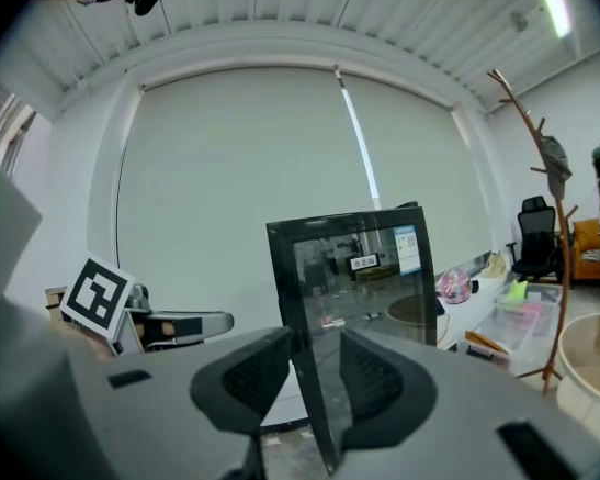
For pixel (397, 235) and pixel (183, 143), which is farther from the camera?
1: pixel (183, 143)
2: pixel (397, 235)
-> 1
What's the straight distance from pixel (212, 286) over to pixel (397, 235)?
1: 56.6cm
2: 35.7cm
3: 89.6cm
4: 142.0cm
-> 3
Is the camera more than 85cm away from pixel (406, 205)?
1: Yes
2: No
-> 2
